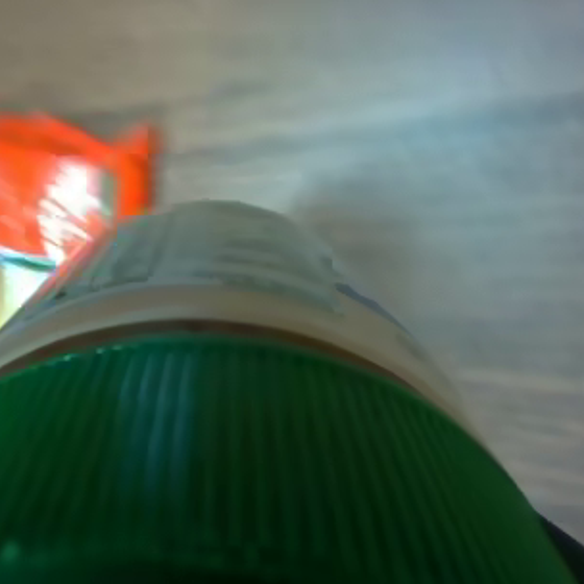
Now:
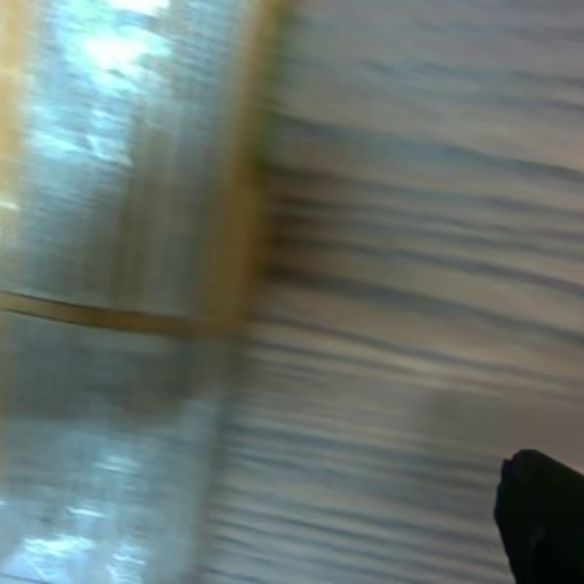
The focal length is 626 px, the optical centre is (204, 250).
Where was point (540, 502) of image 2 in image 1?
on the gripper
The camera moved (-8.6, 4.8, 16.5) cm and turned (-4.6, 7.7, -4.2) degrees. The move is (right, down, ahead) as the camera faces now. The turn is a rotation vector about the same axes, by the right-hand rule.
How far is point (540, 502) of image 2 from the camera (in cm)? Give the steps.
Same point in image 1: it moves with the camera, so can't triangulate
Estimated depth ≈ 8.4 cm
